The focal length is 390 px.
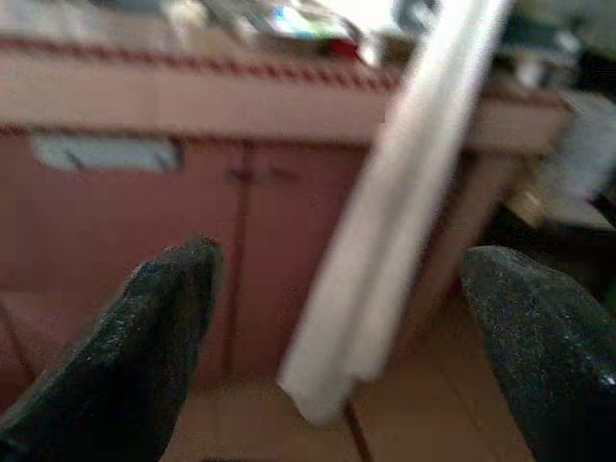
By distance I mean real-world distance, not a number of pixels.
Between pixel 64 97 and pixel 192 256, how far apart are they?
0.37 metres

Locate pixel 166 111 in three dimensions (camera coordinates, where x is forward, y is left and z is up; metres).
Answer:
(0.397, 0.144, 0.117)

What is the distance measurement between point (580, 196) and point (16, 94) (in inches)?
43.65

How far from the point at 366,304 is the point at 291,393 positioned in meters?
0.32

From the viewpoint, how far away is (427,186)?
49.7 centimetres

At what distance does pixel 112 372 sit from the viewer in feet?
0.18

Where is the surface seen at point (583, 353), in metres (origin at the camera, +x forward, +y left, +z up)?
(0.061, -0.043, -0.020)

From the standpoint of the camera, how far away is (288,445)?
32.97 inches

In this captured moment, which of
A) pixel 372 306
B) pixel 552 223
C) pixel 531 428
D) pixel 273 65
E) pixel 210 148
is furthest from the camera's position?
pixel 552 223

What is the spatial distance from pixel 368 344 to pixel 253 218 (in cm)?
29.6

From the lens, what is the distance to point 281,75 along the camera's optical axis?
417 millimetres

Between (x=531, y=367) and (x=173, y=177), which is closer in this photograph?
(x=531, y=367)

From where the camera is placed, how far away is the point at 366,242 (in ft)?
1.82

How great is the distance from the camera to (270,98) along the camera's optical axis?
416 mm

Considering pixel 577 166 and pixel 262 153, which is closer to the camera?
pixel 262 153

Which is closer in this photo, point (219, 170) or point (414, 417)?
point (219, 170)

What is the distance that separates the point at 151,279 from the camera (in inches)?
2.81

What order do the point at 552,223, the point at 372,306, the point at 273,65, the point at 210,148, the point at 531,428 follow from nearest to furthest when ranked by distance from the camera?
the point at 531,428 < the point at 273,65 < the point at 210,148 < the point at 372,306 < the point at 552,223

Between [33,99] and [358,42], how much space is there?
361 mm

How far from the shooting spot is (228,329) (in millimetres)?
757

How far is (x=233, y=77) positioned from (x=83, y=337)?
0.38m

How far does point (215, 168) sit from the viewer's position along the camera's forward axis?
51.1cm

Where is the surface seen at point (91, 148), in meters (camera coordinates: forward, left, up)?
(0.438, 0.243, 0.087)
